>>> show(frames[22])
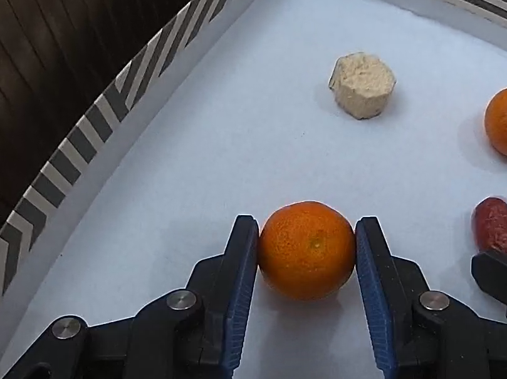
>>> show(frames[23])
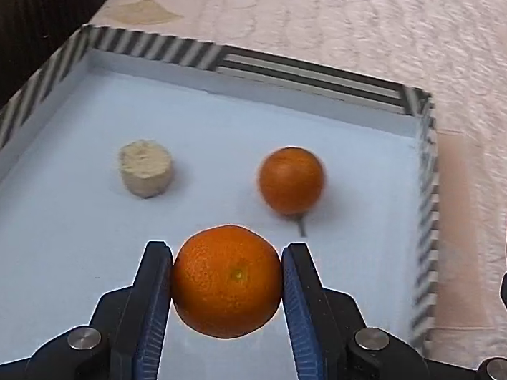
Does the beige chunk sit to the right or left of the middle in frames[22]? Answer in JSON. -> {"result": "right"}
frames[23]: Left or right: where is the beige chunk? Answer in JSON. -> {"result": "left"}
